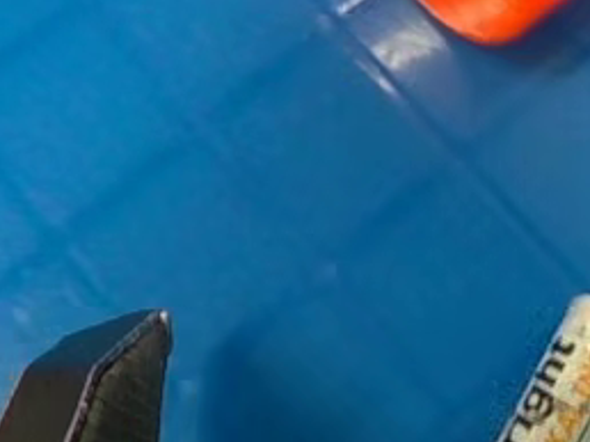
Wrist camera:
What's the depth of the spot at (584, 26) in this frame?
13.7 cm
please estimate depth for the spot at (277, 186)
12.7 cm
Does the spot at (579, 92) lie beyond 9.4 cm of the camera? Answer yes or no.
yes
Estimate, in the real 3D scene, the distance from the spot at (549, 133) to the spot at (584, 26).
1.8 cm
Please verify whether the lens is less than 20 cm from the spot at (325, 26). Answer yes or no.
yes
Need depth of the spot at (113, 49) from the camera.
13.2 cm
